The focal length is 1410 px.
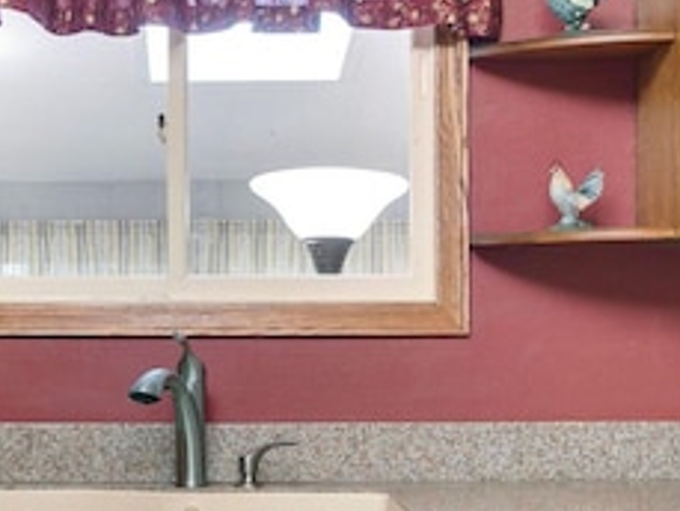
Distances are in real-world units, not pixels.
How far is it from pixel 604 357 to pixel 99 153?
103 centimetres

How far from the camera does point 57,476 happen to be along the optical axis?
2568 mm

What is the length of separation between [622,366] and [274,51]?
0.88 metres

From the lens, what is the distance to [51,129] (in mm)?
2661

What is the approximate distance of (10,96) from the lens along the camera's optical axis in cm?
265

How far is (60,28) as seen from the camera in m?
2.56

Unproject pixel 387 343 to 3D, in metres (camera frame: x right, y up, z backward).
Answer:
(0.09, -0.16, -2.66)

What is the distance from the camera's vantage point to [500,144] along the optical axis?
2689 millimetres

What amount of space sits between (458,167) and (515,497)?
63cm

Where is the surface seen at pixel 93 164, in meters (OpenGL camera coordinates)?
(-0.47, 0.17, -2.68)

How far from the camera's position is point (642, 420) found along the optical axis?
106 inches

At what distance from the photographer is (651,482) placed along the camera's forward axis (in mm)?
2634

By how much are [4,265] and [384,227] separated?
733mm

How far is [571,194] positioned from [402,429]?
0.53 m

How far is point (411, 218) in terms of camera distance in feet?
8.87

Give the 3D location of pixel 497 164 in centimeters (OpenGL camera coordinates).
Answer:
(29, 17, -269)

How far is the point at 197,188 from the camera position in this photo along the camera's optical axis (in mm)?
2694

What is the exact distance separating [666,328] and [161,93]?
1.05 m
